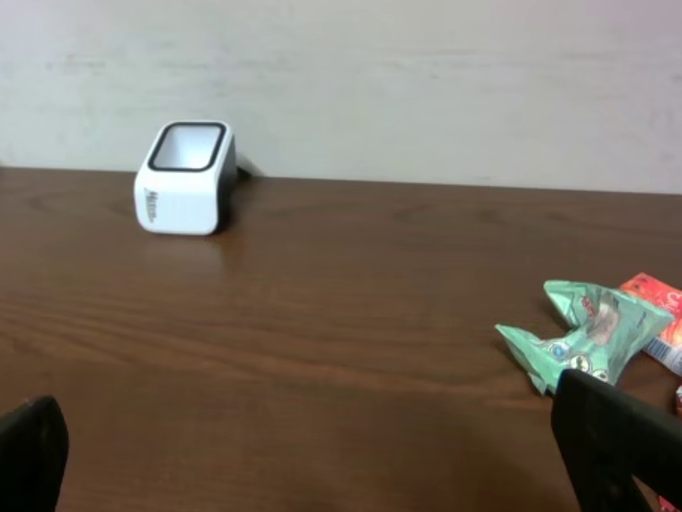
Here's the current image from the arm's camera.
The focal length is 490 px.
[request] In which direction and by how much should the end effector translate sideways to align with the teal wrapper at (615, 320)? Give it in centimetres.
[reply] 20.4 centimetres right
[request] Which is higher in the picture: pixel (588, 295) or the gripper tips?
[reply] pixel (588, 295)
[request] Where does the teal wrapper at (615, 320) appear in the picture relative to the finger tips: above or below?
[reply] above
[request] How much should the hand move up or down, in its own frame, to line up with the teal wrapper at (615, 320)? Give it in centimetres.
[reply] 9.8 centimetres down
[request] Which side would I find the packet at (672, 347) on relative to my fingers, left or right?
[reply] right
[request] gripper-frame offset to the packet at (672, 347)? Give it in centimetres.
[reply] 24.9 centimetres right / 12.0 centimetres down / 19.2 centimetres forward
